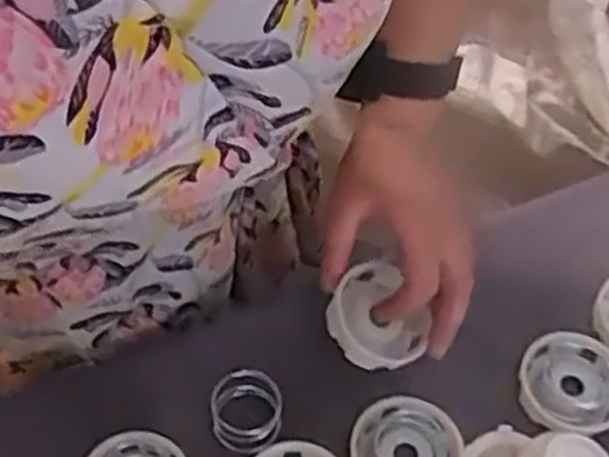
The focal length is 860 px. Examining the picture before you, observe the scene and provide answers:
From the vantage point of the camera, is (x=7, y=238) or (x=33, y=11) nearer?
(x=33, y=11)

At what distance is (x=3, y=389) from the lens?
525mm

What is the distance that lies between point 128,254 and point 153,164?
0.585ft

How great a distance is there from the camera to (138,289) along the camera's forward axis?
0.501 m

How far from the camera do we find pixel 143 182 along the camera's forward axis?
1.043ft

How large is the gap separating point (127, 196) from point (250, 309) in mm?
315

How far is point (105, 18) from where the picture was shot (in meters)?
0.262

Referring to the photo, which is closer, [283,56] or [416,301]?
[283,56]

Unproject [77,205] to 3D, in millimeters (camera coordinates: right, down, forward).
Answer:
(-83, -8, 311)

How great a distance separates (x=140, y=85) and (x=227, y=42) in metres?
0.034

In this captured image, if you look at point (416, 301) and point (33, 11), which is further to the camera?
point (416, 301)

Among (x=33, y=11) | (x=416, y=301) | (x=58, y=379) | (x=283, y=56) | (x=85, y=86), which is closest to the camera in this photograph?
(x=33, y=11)

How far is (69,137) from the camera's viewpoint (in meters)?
0.278

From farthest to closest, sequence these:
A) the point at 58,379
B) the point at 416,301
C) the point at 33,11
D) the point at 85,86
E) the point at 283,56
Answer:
the point at 58,379
the point at 416,301
the point at 283,56
the point at 85,86
the point at 33,11

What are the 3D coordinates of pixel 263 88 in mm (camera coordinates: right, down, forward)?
(-15, -53, 325)

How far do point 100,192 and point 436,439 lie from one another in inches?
10.44

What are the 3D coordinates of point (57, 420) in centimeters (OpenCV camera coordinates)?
(-15.6, 12.1, 53.3)

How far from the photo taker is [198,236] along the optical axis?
1.684 ft

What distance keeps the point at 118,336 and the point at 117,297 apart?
38mm

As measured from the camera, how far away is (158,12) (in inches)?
10.88

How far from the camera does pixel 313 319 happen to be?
2.121 ft

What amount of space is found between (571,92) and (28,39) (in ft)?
2.385

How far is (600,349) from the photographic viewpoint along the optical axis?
0.523m
